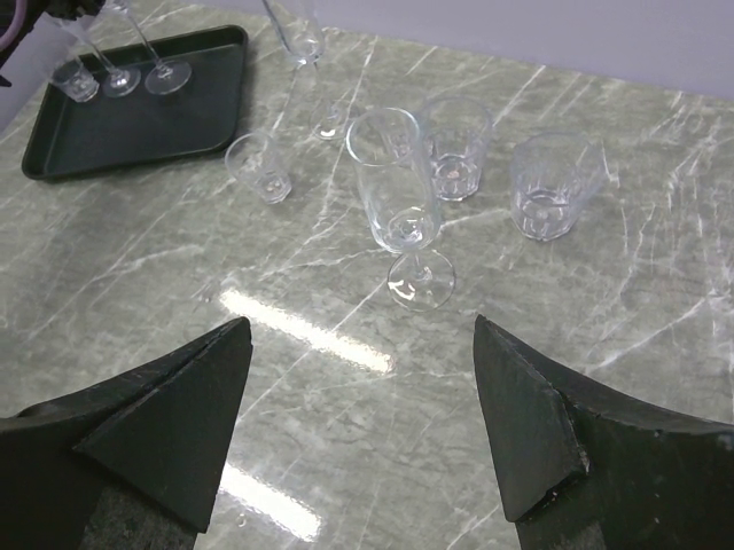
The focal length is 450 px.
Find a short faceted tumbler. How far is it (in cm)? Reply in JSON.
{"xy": [556, 169], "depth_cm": 51.4}
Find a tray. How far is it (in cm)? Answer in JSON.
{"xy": [103, 134], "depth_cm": 68.6}
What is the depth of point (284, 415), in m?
0.47
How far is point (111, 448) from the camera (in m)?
0.07
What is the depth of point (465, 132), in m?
0.56
